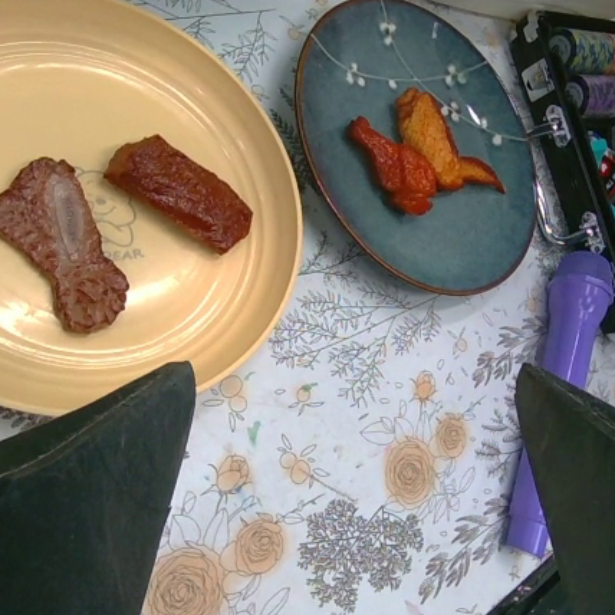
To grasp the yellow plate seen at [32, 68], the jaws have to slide left.
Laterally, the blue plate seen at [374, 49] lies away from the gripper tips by 8 millimetres right.
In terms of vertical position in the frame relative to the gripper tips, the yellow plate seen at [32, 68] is further up.
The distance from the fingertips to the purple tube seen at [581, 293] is 327 millimetres.
